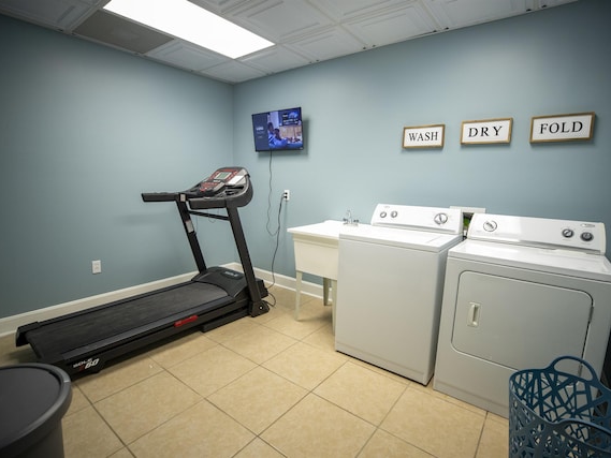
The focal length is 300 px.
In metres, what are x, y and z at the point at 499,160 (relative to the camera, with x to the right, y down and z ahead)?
(1.44, -0.51, 2.26)

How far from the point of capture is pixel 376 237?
2056 mm

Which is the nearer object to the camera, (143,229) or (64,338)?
(64,338)

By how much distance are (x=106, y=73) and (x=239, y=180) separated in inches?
64.5

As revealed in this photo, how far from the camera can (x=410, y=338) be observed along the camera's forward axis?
1982 mm

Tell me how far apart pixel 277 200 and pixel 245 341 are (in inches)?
70.0

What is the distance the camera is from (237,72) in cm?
347

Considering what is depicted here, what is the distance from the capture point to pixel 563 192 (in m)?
2.07

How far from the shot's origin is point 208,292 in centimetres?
291

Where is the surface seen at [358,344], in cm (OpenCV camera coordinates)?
(39, 86, 224)

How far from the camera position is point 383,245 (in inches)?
79.4

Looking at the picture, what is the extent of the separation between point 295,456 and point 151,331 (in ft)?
4.61

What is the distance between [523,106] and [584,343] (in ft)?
5.18

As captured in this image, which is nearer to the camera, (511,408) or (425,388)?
(511,408)

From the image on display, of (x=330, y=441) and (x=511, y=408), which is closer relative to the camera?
(x=511, y=408)

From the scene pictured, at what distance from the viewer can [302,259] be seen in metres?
2.72

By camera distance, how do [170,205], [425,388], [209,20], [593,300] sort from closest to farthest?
[593,300] → [425,388] → [209,20] → [170,205]

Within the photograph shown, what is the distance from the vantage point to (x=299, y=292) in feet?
9.05

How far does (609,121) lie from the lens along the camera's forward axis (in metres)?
1.91

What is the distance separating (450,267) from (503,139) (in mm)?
1128

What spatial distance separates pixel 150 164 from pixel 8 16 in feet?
4.83

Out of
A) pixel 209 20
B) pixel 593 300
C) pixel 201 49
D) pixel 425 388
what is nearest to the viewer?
pixel 593 300

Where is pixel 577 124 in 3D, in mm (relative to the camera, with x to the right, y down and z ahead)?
(1760, -675, 1979)
